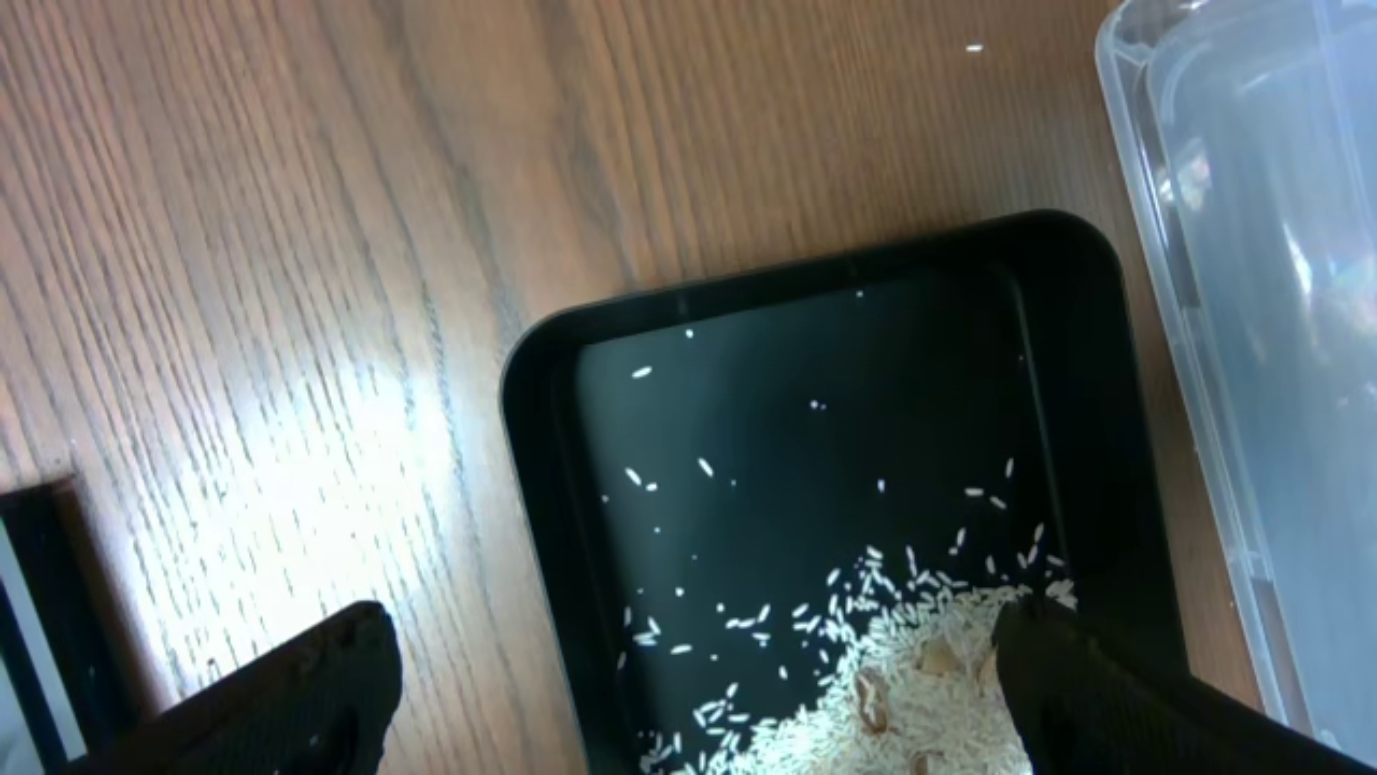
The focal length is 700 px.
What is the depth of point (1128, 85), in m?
0.25
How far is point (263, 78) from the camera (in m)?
0.22
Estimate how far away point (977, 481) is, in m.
0.25
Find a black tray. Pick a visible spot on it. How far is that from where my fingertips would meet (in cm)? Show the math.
Where the fingertips would meet: at (687, 636), depth ≈ 9.5 cm
Black tray: at (954, 334), depth ≈ 24.2 cm
Ahead = object depth - fingertip depth = 24.2 - 9.5 = 14.7 cm
Right of the fingertips ≈ 9.1 cm
Down from the fingertips ≈ -5.2 cm
Distance = sqrt(ahead^2 + right^2 + down^2) = sqrt(14.7^2 + 9.1^2 + (-5.2)^2) = 18.1 cm
